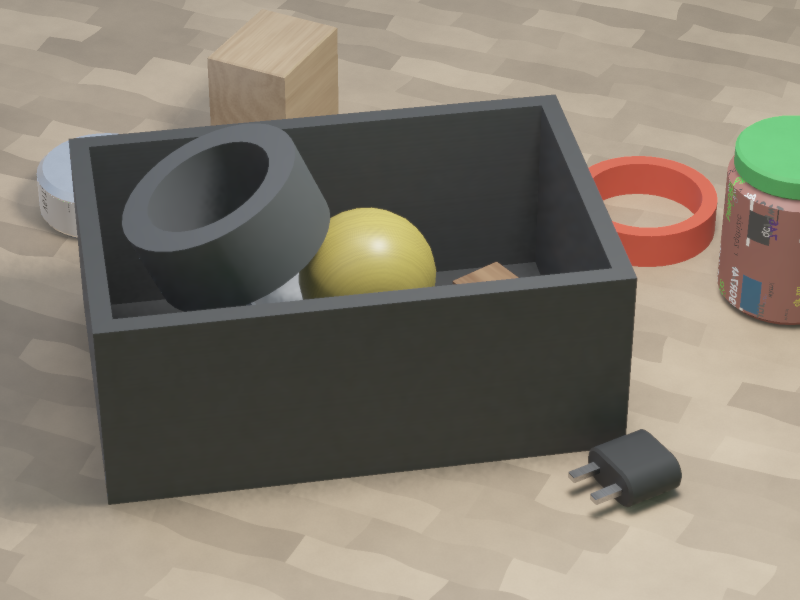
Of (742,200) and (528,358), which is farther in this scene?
(742,200)

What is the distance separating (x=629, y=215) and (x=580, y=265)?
0.189m

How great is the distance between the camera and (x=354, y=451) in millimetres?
1378

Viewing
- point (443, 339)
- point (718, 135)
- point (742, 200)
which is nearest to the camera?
point (443, 339)

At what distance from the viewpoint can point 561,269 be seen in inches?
58.37

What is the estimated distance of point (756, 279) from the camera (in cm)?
149.1

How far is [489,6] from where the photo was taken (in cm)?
184.0

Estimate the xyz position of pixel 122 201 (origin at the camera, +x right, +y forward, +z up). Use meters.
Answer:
(-0.169, 1.478, 0.060)

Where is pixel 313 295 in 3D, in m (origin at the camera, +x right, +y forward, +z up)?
(-0.049, 1.373, 0.003)

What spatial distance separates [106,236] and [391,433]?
0.784 ft

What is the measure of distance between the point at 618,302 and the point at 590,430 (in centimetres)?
9.0

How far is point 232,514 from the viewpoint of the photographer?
1.363 meters

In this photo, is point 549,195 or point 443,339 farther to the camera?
point 549,195

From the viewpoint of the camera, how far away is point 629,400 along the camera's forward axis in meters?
1.448

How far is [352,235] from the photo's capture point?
1364mm

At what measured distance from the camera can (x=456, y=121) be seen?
1487 millimetres

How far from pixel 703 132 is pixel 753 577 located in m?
0.459

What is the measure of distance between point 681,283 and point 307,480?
0.304 m

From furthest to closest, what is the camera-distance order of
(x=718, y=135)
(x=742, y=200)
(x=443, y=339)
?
(x=718, y=135) > (x=742, y=200) > (x=443, y=339)

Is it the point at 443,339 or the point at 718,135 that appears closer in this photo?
the point at 443,339

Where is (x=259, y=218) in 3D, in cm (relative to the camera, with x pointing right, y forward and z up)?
(-7.7, 132.8, 4.5)

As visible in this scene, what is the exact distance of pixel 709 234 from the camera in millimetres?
1574

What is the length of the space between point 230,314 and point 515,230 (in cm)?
28.7
